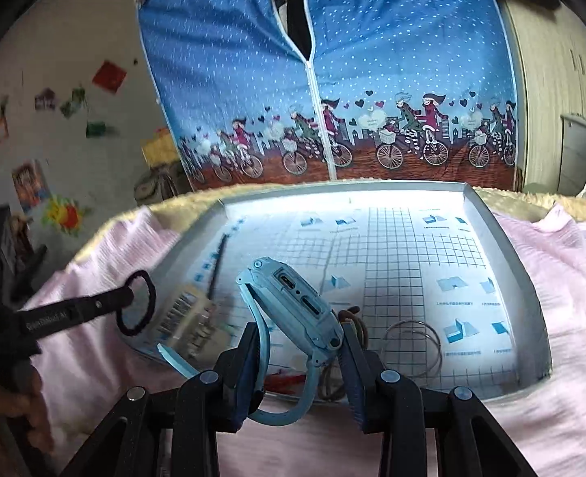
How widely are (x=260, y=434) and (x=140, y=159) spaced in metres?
2.578

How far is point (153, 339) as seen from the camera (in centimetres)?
16.7

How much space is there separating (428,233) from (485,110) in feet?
2.554

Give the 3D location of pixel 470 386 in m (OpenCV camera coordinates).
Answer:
(0.113, 0.090, 0.107)

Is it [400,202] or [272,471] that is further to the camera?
[400,202]

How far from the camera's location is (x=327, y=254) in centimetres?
24.8

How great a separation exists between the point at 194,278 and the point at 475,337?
0.926ft

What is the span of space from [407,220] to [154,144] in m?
1.606

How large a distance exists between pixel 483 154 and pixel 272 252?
899 mm

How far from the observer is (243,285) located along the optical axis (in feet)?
0.346

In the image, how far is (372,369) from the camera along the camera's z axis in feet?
0.259

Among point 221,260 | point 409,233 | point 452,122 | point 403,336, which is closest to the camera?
point 403,336

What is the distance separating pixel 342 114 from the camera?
79.0 cm

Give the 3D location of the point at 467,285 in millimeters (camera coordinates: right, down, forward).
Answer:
(147, 35, 171)

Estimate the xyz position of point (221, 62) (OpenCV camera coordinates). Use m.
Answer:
(-0.293, -0.733, 0.808)

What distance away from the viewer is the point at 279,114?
86.7 cm

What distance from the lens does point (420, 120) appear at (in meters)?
0.703

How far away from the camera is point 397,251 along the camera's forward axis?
0.226 meters

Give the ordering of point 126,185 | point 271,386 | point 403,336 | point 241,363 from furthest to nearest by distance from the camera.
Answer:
1. point 126,185
2. point 403,336
3. point 271,386
4. point 241,363

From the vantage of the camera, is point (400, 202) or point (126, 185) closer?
point (400, 202)

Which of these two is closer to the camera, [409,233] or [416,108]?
[409,233]

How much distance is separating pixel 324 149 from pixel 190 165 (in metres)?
0.693

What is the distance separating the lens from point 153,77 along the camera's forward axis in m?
0.925
